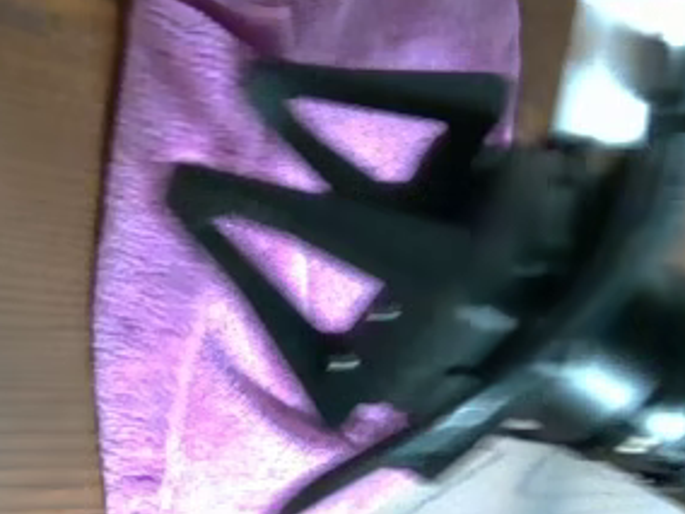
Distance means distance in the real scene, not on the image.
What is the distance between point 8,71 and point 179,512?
0.664 ft

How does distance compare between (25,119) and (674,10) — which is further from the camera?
(25,119)

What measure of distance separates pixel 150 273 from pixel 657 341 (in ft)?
0.575

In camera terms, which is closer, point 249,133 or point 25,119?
point 25,119

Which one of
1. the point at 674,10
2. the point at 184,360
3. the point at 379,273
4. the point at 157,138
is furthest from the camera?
the point at 184,360

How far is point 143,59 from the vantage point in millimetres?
261

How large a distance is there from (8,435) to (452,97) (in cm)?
19.3

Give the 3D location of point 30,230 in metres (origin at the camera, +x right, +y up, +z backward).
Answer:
(-0.105, 0.009, -0.257)

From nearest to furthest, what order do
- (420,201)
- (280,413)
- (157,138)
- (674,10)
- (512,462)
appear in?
(674,10)
(420,201)
(157,138)
(280,413)
(512,462)

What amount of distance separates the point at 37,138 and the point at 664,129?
0.184m

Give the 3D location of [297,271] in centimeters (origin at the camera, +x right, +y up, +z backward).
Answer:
(-1.9, -0.6, -32.7)

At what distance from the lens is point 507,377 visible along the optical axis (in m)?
0.178

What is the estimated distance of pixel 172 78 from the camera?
0.869 ft

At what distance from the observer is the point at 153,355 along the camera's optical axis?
0.302m

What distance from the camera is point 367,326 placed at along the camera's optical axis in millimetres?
186

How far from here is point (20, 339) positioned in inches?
10.46

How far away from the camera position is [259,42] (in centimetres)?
28.7

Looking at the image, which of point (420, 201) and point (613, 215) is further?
point (420, 201)

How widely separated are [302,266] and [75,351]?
0.099 m

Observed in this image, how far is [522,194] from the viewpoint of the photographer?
19.0cm

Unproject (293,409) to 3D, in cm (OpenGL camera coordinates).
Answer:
(-2.4, -7.1, -36.3)

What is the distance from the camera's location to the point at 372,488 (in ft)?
1.446

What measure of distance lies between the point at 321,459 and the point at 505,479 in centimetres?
21.4
